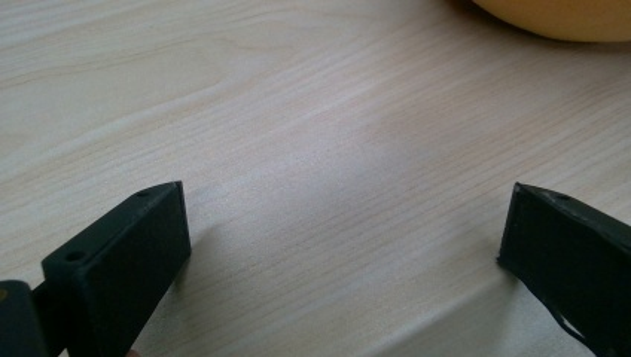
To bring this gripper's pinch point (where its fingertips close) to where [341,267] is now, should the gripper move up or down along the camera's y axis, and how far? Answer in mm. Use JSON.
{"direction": "down", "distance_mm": 20}

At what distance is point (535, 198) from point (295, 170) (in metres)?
0.071

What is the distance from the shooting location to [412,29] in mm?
143

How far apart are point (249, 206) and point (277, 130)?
3.1 cm

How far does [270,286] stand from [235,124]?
61 mm

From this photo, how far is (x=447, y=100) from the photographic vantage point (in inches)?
4.98

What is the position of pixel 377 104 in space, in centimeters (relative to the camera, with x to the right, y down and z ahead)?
(2.4, -2.9, 12.6)

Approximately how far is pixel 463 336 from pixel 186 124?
11.7 centimetres

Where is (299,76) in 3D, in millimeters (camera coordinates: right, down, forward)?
(-6, -42, 132)

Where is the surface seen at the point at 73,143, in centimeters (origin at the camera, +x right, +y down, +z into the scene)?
(-9.0, -1.3, 12.0)

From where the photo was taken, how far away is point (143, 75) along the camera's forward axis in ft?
0.438

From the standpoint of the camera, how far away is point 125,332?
0.203ft

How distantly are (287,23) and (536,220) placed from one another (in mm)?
125

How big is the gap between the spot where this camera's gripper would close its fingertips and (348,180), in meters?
0.007

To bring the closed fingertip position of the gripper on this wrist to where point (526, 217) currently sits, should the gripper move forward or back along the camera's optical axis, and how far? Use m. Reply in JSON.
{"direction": "back", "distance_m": 0.034}

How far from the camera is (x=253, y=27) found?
145mm

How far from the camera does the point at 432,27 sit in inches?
5.64

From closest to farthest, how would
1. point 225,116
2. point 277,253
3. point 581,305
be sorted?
point 581,305
point 277,253
point 225,116

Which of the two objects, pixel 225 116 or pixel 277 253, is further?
pixel 225 116

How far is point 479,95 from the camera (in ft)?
0.418

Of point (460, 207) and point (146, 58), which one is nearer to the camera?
point (460, 207)

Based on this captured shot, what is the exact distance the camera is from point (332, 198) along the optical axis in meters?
0.110

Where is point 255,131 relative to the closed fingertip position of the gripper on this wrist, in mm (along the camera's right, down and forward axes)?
(-32, -25, 7)

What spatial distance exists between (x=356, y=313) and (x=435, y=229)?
0.037m

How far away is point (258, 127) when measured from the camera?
12.2cm

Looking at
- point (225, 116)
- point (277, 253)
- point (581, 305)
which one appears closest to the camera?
point (581, 305)

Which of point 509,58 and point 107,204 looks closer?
point 107,204
